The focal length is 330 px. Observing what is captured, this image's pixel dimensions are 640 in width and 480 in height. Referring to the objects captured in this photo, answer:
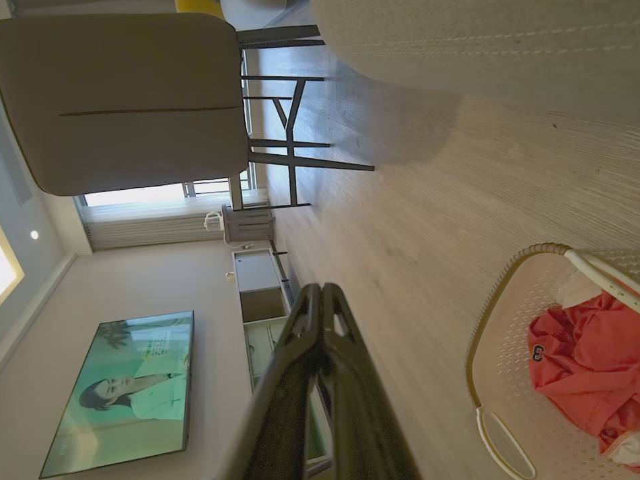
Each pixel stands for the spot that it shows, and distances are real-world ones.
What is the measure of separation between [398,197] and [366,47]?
67.5 centimetres

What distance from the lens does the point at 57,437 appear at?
1.810m

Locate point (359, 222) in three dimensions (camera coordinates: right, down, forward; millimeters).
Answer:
(152, -70, 1289)

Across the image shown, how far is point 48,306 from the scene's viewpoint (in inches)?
110.57

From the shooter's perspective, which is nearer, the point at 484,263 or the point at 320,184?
the point at 484,263

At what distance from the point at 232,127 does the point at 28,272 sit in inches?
123.34

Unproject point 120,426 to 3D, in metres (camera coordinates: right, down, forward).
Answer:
(-1.138, 1.062, 1.859)

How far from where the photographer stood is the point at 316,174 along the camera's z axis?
1.798m

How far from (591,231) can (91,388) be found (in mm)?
2624

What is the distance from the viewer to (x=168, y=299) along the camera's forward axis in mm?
2865

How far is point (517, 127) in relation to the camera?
1.774 ft

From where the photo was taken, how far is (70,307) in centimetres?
278.9

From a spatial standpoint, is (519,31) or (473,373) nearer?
(519,31)

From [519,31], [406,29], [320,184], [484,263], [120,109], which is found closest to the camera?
[519,31]

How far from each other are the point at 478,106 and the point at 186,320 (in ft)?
8.239

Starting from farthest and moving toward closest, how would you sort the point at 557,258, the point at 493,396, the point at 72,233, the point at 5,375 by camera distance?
the point at 72,233 → the point at 5,375 → the point at 493,396 → the point at 557,258

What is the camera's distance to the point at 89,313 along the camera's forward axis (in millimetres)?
2742

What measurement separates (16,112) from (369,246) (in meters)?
1.030

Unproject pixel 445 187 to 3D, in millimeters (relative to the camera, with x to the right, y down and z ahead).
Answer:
(284, -120, 752)

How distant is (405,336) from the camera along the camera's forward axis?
1027mm

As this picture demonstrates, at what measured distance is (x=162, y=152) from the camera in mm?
860

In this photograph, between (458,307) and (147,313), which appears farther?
(147,313)

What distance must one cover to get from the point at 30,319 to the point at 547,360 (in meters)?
3.490
